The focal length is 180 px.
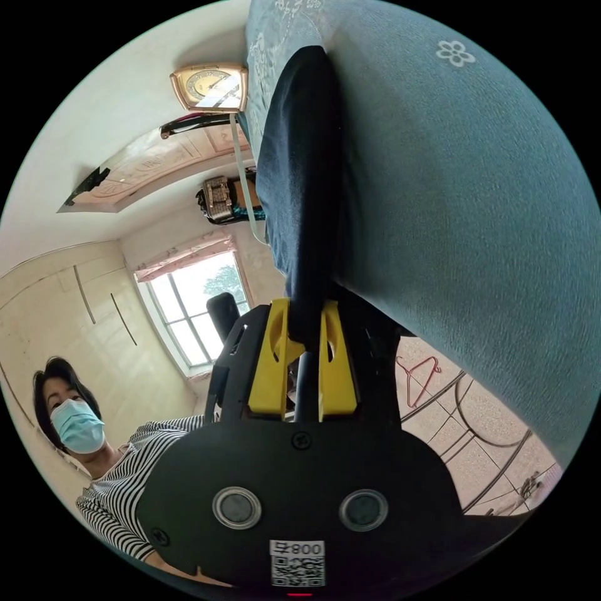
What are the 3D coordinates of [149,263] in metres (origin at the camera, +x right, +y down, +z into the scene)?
(-3.081, -0.848, 2.656)

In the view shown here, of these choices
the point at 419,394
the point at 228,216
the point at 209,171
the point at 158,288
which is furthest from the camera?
the point at 158,288

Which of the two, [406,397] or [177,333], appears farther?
[177,333]

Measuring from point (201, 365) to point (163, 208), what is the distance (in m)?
3.763

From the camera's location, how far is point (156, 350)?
3.107 m

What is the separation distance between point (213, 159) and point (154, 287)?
306.3 cm

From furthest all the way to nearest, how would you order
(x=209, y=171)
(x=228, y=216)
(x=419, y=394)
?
(x=228, y=216)
(x=209, y=171)
(x=419, y=394)

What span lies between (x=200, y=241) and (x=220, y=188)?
1.244 meters

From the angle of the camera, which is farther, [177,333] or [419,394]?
[177,333]

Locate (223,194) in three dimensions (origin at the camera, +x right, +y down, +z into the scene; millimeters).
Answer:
(-1050, -1460, 1902)

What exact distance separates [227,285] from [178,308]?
1.349 metres

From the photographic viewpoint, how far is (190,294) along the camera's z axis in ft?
11.052

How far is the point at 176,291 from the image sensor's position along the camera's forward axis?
324.5 centimetres

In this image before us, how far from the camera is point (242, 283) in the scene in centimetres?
340.9

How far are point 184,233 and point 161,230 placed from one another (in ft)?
1.700

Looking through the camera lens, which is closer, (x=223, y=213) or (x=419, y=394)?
(x=419, y=394)

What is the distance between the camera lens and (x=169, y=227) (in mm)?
2505

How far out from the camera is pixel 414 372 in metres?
0.925

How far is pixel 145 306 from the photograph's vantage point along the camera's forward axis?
2951 mm

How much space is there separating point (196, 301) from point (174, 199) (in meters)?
2.176

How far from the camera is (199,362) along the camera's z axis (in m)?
4.102

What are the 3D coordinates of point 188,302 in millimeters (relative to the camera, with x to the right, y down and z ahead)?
(-2561, -67, 3431)

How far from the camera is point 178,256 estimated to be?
2760 mm
